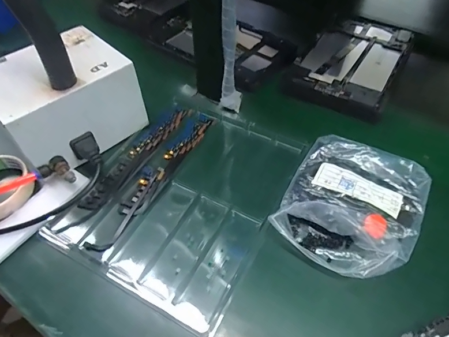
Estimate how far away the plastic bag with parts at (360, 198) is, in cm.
37.5
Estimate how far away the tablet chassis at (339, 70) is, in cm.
54.4
